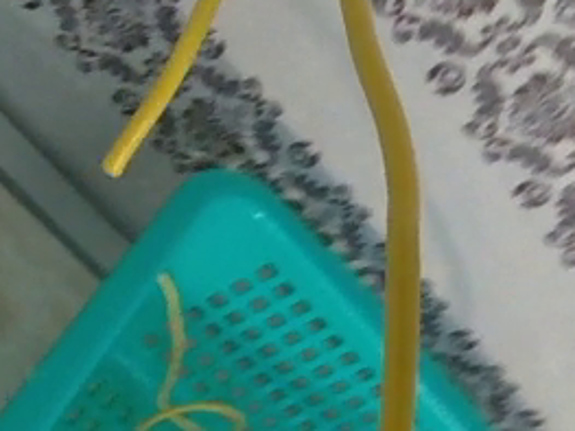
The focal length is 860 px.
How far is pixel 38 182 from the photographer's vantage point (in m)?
0.406

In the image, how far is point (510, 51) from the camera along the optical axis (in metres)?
0.300

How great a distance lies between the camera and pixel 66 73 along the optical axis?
0.388 metres

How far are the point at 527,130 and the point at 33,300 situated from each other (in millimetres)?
214

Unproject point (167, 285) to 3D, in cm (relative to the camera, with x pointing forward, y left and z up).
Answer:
(33.6, 4.5, -2.7)

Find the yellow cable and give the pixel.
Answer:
(401, 296)

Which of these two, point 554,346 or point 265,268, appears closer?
point 265,268

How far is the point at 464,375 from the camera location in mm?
416

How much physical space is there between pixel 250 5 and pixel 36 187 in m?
0.141

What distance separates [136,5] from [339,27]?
86mm

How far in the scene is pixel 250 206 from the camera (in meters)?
0.324

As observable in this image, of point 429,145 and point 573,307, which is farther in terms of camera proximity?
point 573,307

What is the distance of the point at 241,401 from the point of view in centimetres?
38.5

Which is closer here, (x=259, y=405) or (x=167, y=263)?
(x=167, y=263)

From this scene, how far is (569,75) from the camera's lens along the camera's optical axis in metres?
0.297

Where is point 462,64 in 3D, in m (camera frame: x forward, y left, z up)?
(0.311, -0.064, 0.055)

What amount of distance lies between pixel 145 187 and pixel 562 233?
19.4cm

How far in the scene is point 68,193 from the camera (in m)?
0.414
